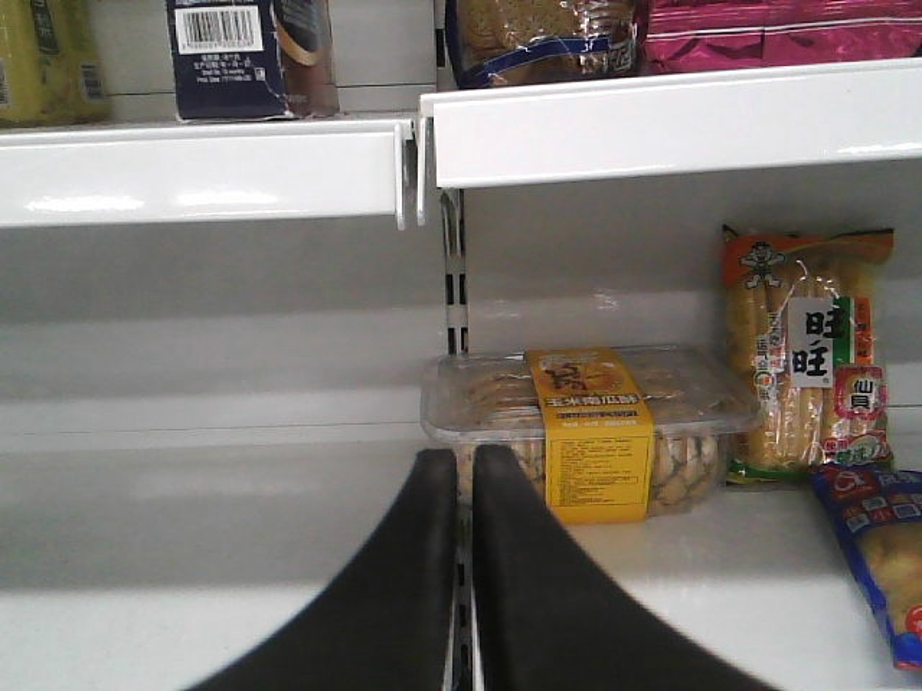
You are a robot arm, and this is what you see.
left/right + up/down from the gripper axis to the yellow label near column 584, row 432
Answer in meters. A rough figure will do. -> Go 0.09 meters right and 0.17 meters down.
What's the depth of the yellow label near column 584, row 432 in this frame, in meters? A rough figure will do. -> Approximately 0.48 meters.
